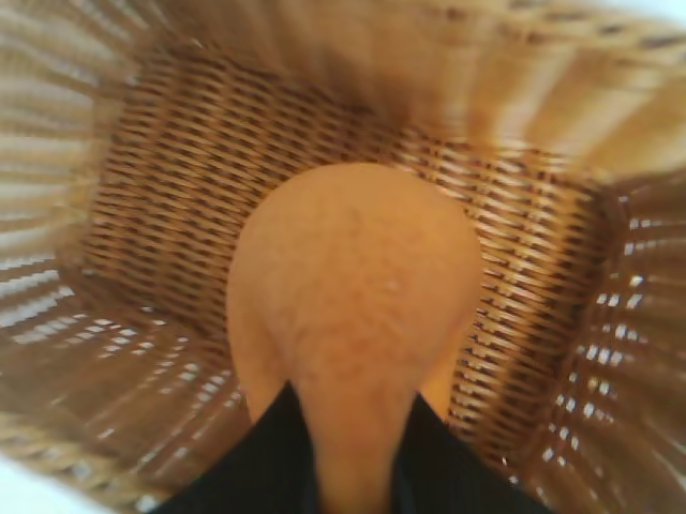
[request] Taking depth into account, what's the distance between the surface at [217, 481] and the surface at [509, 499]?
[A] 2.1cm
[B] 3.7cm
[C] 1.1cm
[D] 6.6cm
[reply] [B]
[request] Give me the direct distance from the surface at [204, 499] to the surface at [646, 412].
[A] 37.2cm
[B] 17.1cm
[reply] [B]
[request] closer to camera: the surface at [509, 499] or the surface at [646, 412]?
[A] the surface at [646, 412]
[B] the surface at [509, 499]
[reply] [B]
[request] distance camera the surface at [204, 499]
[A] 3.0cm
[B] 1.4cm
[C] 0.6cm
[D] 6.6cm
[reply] [D]
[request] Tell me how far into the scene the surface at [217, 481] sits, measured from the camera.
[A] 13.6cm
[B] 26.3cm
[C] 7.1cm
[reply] [C]
